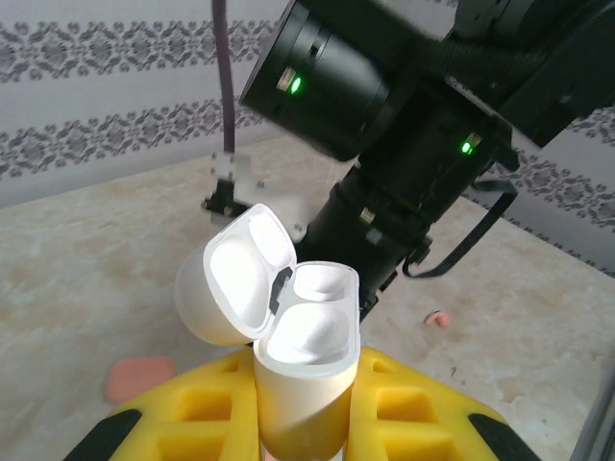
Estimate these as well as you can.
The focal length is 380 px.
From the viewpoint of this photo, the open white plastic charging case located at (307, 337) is 8.1 cm away.
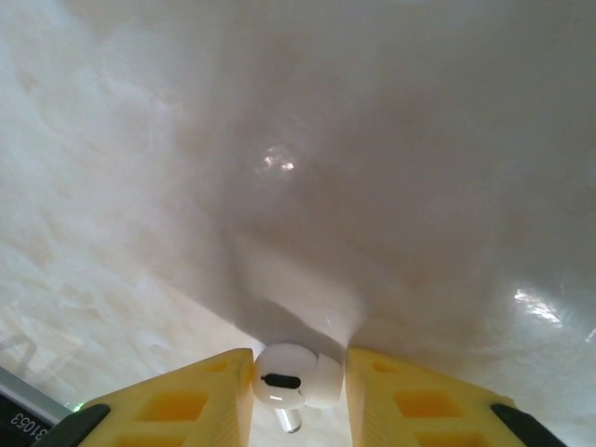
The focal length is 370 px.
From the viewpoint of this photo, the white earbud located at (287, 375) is 8.6 cm away.
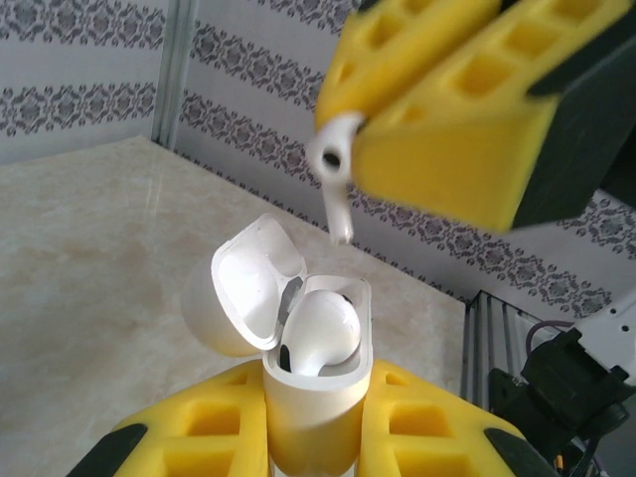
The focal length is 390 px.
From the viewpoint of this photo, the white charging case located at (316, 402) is 6.8 cm away.
